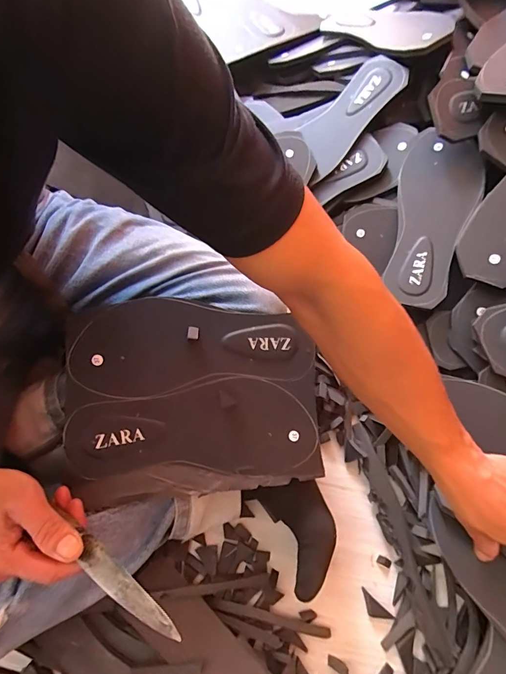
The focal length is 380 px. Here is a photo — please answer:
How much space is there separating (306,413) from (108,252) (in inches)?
11.61

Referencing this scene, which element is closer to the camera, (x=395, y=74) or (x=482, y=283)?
(x=482, y=283)

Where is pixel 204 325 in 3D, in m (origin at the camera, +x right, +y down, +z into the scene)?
(-0.051, -0.012, 0.396)

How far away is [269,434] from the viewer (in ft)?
1.29

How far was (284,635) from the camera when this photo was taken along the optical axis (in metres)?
0.41

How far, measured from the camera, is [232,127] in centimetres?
21.2

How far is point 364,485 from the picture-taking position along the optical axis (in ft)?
1.55

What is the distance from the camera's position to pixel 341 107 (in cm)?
55.9

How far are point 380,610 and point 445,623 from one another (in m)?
0.07

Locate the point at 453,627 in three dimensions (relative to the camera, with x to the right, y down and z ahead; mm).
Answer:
(223, 322, 415)

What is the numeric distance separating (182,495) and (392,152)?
0.54 meters

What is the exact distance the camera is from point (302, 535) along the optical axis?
0.39 meters

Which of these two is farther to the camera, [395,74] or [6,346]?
[395,74]

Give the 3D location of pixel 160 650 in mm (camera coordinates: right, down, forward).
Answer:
(-94, 317, 381)

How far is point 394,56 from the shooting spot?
52.9 cm

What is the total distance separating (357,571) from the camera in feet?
1.45

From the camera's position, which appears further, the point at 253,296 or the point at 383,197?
the point at 383,197

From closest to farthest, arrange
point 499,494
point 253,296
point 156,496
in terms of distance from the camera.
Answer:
point 499,494, point 156,496, point 253,296

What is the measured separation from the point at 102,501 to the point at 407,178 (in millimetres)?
558

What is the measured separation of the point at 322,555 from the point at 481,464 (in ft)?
0.58

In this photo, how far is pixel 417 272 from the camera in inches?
18.86

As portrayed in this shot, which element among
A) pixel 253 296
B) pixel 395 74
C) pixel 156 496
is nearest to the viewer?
pixel 156 496

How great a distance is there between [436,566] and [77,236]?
1.896ft
